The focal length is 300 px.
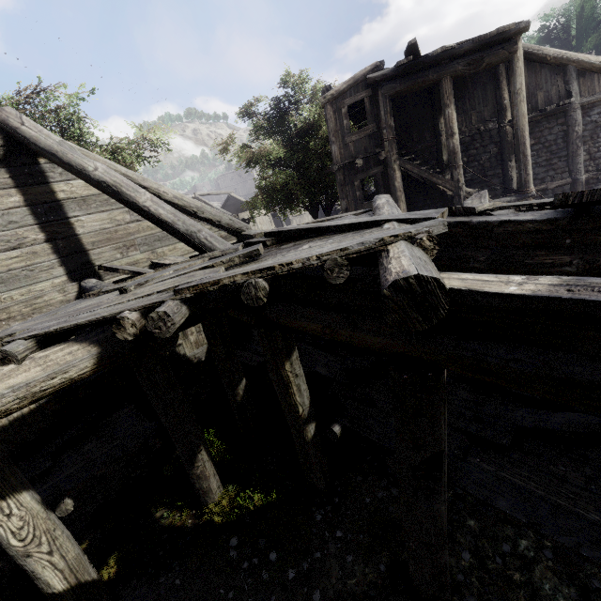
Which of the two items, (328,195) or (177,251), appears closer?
(177,251)

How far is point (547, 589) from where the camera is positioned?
4949mm

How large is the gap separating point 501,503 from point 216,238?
18.3 feet

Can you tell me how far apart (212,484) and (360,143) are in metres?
12.8

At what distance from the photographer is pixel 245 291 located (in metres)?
2.58

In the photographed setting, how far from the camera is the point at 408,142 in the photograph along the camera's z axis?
45.0 feet

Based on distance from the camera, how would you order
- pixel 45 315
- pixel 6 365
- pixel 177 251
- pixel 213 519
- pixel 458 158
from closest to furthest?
pixel 6 365
pixel 45 315
pixel 213 519
pixel 177 251
pixel 458 158

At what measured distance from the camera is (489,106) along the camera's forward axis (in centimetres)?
1268

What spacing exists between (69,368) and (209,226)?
6.12m

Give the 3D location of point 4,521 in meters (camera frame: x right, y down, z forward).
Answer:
(-3.95, 2.95, 4.01)

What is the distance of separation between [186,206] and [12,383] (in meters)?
6.02

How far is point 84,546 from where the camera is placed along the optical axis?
6.79 metres

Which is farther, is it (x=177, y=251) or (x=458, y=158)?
(x=458, y=158)

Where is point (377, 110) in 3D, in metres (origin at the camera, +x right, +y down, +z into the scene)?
(3.05, -7.49, 11.84)

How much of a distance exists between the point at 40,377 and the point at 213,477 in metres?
5.03

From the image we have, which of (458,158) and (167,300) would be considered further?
(458,158)

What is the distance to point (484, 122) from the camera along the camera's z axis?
42.3ft

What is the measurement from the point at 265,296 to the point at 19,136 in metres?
6.02

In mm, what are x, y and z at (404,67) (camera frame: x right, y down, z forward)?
(3774, -8488, 10930)

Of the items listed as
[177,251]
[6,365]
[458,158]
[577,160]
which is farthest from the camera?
[577,160]

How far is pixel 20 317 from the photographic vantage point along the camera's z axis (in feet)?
19.2

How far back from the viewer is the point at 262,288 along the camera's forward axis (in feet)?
8.44

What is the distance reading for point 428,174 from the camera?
39.7 ft
